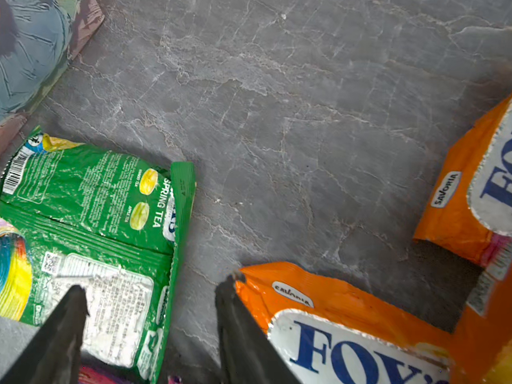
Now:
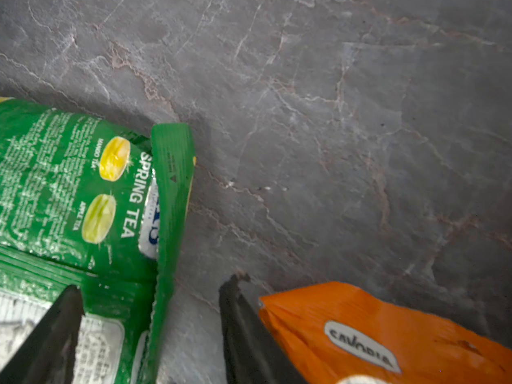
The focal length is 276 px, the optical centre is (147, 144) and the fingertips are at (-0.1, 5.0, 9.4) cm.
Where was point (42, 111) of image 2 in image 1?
[104, 152]
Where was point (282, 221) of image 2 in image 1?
[249, 224]
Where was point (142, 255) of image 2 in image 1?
[165, 238]
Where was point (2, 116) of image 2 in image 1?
[81, 154]
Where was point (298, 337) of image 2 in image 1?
[256, 289]
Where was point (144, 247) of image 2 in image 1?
[166, 233]
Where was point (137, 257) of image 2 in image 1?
[162, 239]
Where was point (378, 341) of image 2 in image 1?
[302, 292]
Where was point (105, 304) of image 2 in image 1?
[143, 266]
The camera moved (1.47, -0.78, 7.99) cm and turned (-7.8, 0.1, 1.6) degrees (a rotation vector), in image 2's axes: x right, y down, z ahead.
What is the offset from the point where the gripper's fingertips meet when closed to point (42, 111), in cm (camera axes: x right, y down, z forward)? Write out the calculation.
In image 1: (104, 152)
Lens distortion: small
With the camera's turn undone = (104, 152) rotated by (7.8, -0.1, -1.6) degrees = (103, 116)
Shift in x = 103 - 42 = 61 px
Pixels from centre = 103 - 147 = -44 px
Depth = (focal length · move right - pixels from centre · move ahead) / shift = (276 · 1.47 - (-44) · 7.99) / 61 = (405.72 - (-351.56)) / 61 = 757.28 / 61 = 12.4 cm
Right of the camera = (x - centre x) · depth / focal length = (42 - 147) · 12.4 / 276 = -4.7 cm
Down from the camera = (y - centre y) · depth / focal length = (111 - 144) · 12.4 / 276 = -1.5 cm
Offset = (right, down, depth) - fingertips = (-4.7, -1.5, 12.4) - (-0.1, 5.0, 9.4) = (-4.6, -6.5, 3.0) cm
Between the fingers? no
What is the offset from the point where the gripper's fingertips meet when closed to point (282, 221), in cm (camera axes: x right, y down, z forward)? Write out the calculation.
In image 1: (249, 224)
Lens distortion: small, but non-square pixels can throw off triangulation
Depth by eye ≈ 11.8 cm
Right of the camera ≈ 5.7 cm
Down from the camera ≈ 3.1 cm
Offset = (right, down, depth) - fingertips = (5.7, 3.1, 11.8) - (-0.1, 5.0, 9.4) = (5.8, -1.9, 2.4) cm
Between the fingers? no
